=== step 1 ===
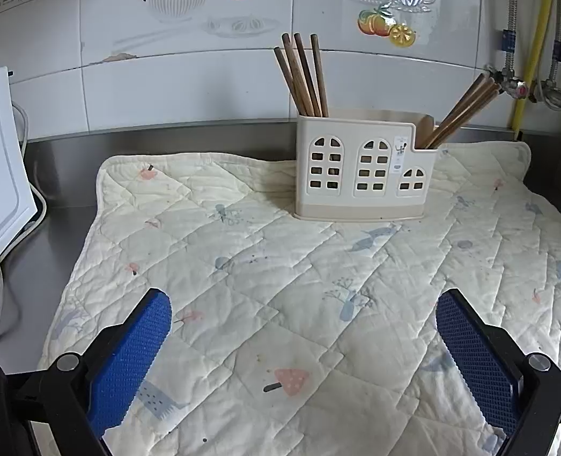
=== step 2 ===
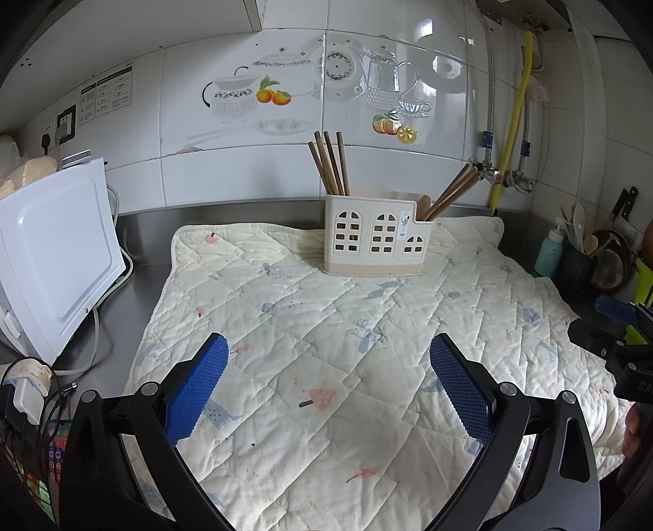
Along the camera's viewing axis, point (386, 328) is 326 millimetres out.
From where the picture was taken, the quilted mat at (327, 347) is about 291 millimetres away.
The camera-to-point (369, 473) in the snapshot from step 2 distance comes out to 157 millimetres.
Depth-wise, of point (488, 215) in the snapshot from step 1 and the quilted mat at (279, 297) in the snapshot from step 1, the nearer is the quilted mat at (279, 297) in the snapshot from step 1.
